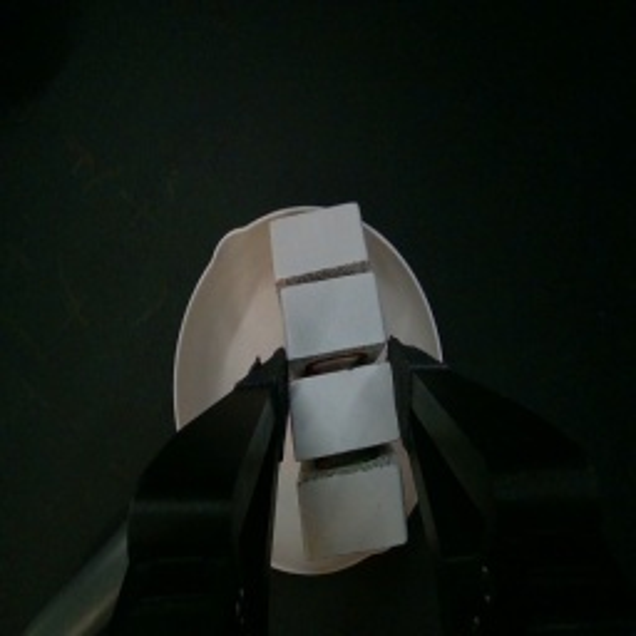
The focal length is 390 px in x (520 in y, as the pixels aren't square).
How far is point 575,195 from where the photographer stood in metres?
0.251

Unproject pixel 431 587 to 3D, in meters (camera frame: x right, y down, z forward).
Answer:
(0.065, 0.119, 0.225)

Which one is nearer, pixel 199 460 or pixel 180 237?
pixel 199 460

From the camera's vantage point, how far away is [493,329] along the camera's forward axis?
0.239 m

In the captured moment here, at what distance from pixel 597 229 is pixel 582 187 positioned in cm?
2.3

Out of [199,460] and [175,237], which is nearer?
[199,460]

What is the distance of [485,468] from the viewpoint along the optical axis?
7.5cm

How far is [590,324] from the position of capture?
24.0 cm

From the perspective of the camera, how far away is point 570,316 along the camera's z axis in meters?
0.241

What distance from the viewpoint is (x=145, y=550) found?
7.1cm

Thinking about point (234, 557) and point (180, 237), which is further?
point (180, 237)

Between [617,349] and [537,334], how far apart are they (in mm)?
49

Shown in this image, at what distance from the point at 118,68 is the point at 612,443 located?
1.180ft

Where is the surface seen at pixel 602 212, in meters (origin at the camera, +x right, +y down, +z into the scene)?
(0.183, -0.050, 0.250)

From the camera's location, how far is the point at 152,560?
71 millimetres

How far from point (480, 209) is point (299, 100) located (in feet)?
0.423

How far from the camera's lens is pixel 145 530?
71mm
